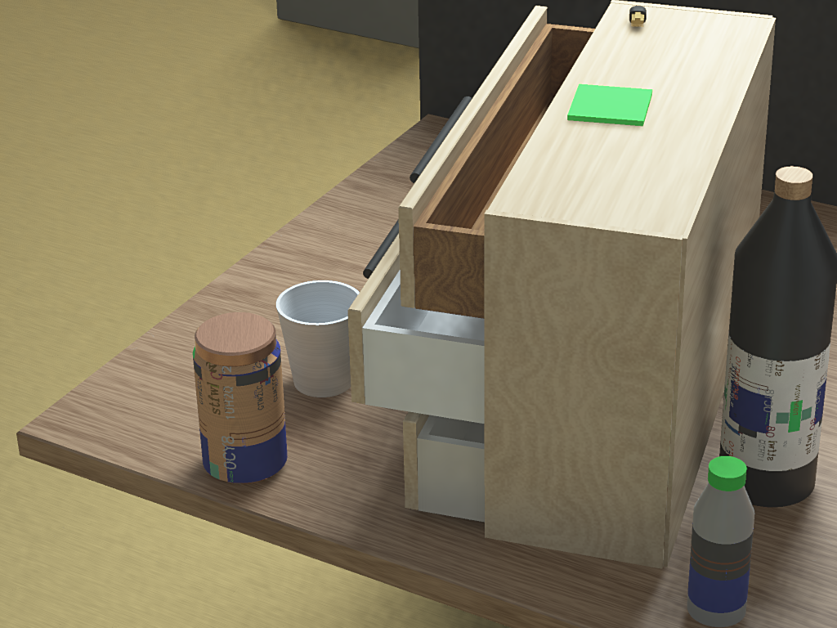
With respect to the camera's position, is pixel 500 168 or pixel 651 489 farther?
pixel 500 168

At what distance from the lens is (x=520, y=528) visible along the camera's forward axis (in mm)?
1685

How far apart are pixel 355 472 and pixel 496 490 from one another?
0.17 meters

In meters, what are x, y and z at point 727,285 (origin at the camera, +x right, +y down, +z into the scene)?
(0.286, -0.026, 1.794)

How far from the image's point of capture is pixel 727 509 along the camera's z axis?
153.9 cm

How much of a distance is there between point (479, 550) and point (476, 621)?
94.9 cm

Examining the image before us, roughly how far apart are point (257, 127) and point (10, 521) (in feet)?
4.39

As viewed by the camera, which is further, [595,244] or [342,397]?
[342,397]

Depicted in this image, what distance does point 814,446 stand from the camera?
1718mm

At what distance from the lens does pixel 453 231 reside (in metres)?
1.57

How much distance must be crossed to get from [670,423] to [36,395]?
1.73 meters

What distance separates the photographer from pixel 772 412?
168.0cm

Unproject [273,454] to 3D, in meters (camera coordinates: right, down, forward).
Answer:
(-0.133, 0.128, 1.768)

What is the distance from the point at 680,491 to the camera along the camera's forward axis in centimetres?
167.7

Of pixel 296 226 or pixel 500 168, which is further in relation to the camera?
pixel 296 226

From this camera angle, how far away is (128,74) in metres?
4.18

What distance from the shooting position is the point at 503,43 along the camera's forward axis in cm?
234.5
